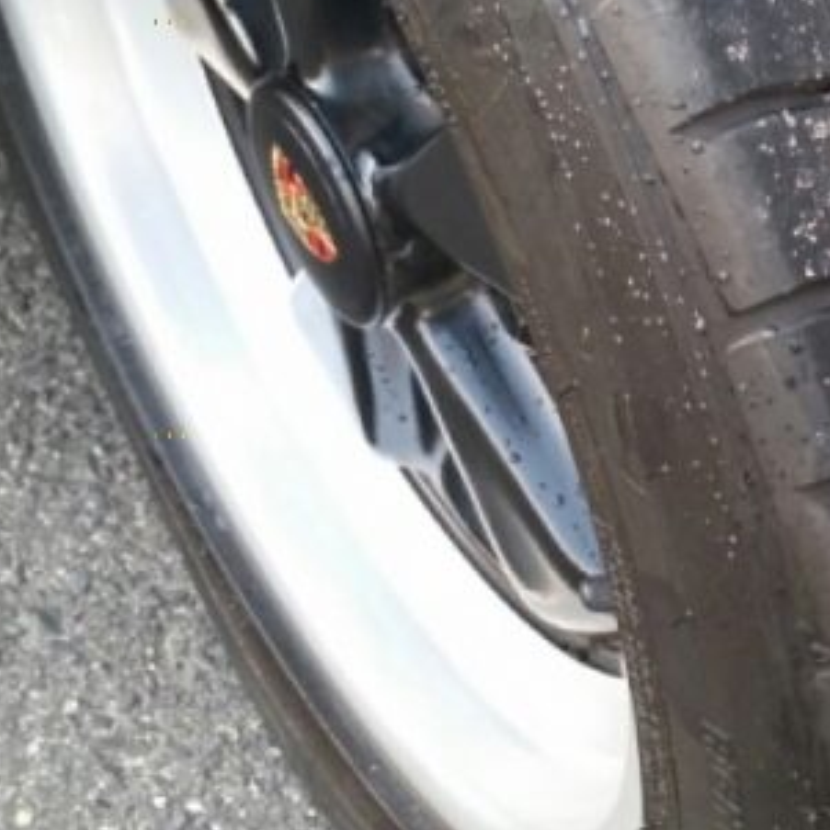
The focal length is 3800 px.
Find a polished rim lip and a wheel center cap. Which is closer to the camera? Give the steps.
Polished rim lip: at (210, 244), depth ≈ 126.2 cm
Wheel center cap: at (315, 199), depth ≈ 113.3 cm
Depths: 113.3 < 126.2
Closer: wheel center cap
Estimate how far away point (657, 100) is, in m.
0.848
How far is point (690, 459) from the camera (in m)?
0.874
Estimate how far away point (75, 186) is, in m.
1.256
